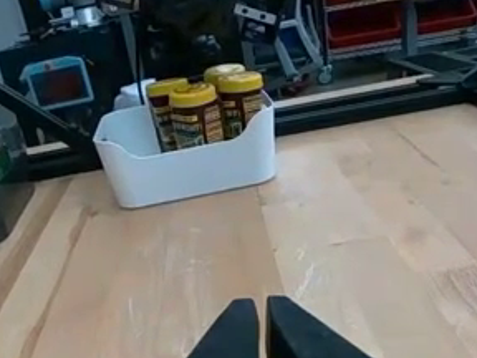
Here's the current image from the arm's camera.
Input: Let me know the depth of the jar @ 196,103.
Output: Around 54.6 centimeters.
Input: What's the camera's distance to the white tray @ 153,176?
Output: Around 57.0 centimeters.
Input: How wide is the jar @ 196,103 from the gripper's point of view?
Output: Around 5.0 centimeters.
